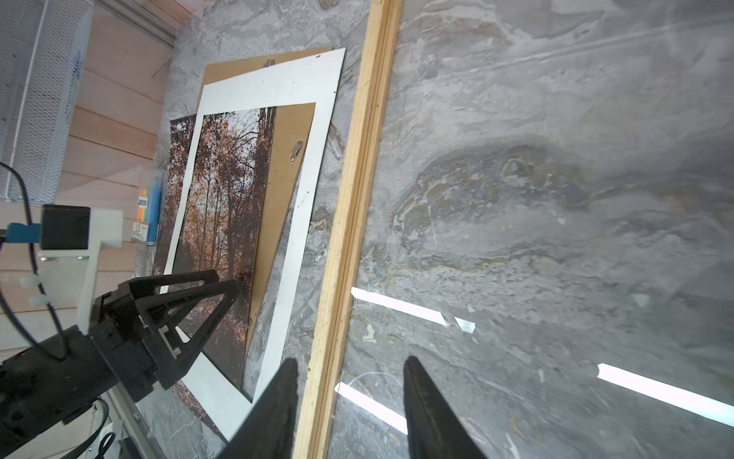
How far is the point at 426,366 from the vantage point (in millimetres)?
175

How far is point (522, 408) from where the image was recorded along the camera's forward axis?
0.468 feet

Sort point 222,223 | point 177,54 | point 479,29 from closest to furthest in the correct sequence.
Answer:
point 479,29
point 222,223
point 177,54

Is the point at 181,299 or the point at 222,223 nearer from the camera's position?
the point at 181,299

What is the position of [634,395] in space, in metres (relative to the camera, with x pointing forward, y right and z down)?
(0.120, 0.134, 0.074)

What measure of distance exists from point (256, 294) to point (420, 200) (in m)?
0.204

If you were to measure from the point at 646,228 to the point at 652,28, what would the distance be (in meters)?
0.097

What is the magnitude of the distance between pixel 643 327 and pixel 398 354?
0.426 ft

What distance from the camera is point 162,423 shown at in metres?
0.381

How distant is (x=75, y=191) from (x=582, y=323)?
0.783 m

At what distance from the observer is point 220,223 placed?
1.131 feet

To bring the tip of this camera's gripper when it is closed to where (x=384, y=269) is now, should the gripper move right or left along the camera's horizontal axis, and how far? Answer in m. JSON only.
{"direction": "right", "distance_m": 0.029}

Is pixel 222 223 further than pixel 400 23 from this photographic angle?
Yes

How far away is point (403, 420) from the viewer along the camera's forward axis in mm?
179

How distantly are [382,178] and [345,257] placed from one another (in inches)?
2.70

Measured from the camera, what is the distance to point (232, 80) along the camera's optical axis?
0.378 metres

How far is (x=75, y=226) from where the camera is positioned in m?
0.187

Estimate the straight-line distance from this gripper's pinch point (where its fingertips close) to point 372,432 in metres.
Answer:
0.137

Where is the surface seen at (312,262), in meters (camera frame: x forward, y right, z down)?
(0.247, -0.035, 0.033)

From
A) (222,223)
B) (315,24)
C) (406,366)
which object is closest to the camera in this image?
(406,366)

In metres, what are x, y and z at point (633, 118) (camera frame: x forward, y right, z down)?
(0.131, 0.146, -0.051)

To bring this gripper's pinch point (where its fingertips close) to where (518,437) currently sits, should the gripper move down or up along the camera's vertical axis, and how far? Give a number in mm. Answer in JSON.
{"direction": "down", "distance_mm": 60}

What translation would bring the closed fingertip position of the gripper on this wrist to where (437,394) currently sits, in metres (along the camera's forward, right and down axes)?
(-0.022, 0.026, -0.006)

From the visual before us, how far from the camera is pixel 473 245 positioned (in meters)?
0.167

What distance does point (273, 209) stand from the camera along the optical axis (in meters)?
0.287

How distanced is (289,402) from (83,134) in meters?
0.709
